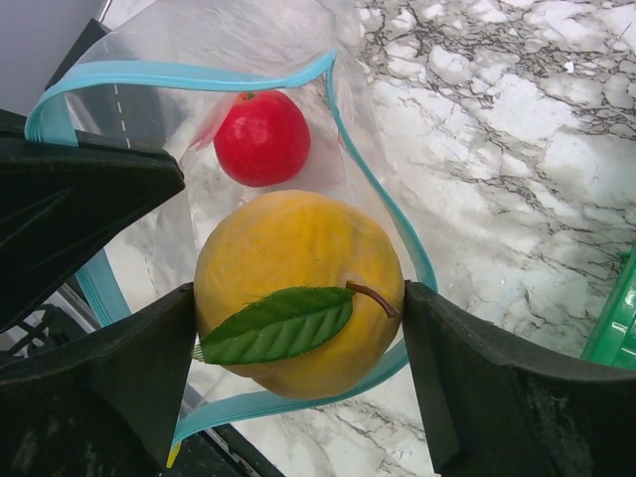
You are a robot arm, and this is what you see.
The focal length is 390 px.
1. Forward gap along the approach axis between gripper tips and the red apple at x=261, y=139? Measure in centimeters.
16.1 centimeters
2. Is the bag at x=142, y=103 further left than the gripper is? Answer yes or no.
yes
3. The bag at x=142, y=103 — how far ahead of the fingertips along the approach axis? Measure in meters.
0.279 meters
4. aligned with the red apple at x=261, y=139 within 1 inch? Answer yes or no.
no
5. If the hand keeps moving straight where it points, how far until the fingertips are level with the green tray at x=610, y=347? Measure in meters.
0.009 meters
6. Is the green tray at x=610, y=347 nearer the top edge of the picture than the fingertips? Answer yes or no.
no
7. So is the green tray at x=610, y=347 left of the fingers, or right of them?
right
